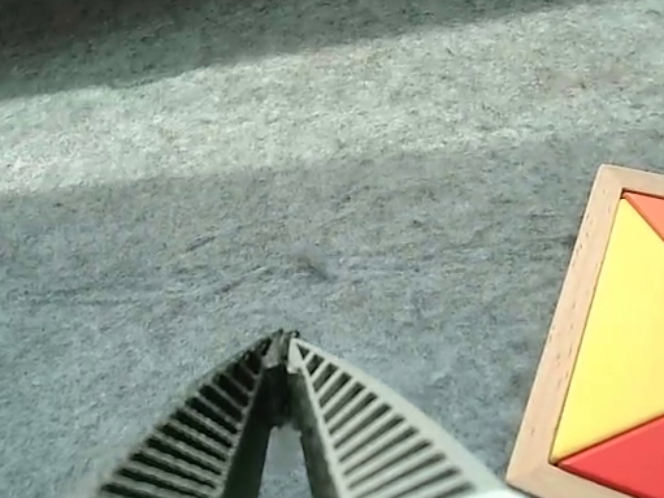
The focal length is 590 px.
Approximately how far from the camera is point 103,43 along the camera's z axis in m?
0.331

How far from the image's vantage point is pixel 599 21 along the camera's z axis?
0.269 metres

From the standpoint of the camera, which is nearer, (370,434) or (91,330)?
(370,434)

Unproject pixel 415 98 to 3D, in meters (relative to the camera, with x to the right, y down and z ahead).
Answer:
(0.037, -0.066, 0.262)

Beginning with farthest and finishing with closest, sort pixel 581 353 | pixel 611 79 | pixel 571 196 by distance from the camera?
1. pixel 611 79
2. pixel 571 196
3. pixel 581 353

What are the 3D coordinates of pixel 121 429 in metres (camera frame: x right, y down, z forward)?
(-0.071, 0.061, 0.195)

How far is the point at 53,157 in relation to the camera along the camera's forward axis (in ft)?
0.928

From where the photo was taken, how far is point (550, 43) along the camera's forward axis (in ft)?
0.875

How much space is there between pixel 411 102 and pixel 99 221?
14.6 cm

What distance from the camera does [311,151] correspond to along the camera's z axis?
0.832 feet

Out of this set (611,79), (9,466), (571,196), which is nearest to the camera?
(9,466)

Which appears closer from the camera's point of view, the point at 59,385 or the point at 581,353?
the point at 581,353

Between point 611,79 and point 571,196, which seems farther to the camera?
point 611,79

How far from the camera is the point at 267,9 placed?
0.320m

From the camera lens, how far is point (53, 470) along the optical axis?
0.629ft

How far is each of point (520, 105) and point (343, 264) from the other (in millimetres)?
103

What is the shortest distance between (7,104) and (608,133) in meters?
0.296

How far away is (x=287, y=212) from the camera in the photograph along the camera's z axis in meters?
0.237

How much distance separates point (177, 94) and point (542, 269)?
0.193 meters

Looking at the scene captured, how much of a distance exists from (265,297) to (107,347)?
0.204 feet

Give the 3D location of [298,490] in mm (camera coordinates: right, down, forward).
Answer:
(-10, 72, 175)

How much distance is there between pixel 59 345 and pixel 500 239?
0.169 meters

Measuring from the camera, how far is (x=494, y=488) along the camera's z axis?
3.13 inches
